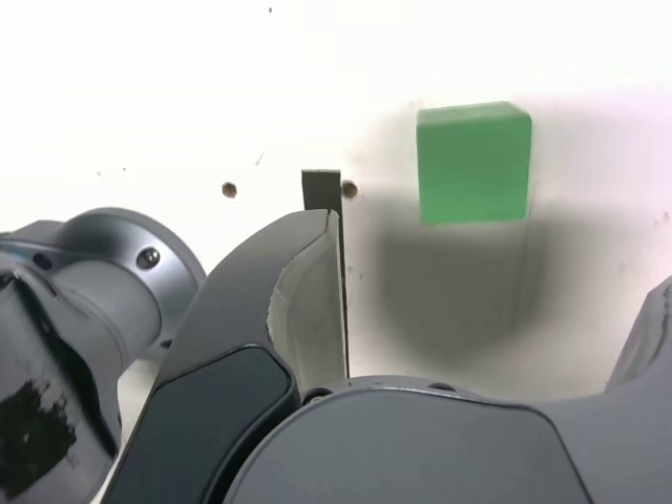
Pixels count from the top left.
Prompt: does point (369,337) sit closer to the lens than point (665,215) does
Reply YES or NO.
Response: NO.

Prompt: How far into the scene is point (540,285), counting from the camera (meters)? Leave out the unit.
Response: 0.210

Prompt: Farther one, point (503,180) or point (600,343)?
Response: point (600,343)

